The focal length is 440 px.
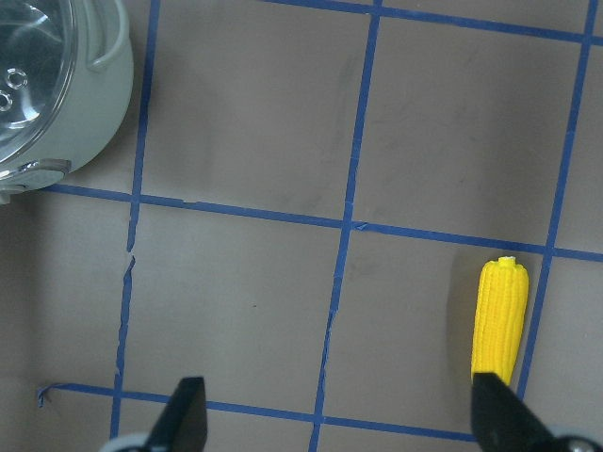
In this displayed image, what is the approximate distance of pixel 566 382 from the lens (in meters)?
0.520

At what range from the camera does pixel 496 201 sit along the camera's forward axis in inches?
19.52

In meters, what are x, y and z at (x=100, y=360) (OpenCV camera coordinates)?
(-0.242, 0.159, 0.523)

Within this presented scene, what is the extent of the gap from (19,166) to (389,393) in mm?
457

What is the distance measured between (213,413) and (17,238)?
12.18 inches

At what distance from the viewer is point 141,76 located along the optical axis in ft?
1.580

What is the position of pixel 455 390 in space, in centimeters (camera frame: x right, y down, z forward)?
(18.3, 19.5, 52.3)

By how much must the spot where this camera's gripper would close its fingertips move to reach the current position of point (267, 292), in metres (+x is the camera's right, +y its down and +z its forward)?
(-0.054, 0.018, 0.350)

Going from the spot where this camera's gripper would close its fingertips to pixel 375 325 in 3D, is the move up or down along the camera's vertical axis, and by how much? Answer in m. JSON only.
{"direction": "down", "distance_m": 0.057}

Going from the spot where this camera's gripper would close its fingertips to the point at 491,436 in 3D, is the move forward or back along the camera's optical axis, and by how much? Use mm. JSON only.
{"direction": "back", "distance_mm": 30}

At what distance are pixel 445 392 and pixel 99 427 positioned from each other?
42.2cm

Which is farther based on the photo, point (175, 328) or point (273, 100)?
point (175, 328)

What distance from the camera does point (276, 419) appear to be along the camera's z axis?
1.738 feet

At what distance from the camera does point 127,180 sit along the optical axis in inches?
19.55

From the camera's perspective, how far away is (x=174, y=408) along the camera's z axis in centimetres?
12.4

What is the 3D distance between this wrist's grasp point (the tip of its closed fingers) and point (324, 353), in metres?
0.370

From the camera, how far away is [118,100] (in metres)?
0.442

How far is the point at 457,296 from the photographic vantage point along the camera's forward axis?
510mm

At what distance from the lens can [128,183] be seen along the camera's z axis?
497 millimetres

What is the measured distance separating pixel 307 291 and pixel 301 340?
2.35 inches

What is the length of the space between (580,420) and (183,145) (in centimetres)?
57.4

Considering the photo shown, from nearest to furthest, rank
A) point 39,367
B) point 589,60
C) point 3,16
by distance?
point 3,16 < point 589,60 < point 39,367

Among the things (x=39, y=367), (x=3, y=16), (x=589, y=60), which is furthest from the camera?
(x=39, y=367)

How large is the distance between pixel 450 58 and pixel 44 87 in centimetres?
41.8

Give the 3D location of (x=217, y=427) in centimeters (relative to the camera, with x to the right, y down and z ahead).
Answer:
(-10.4, 24.4, 53.1)

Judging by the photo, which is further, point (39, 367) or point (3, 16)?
point (39, 367)
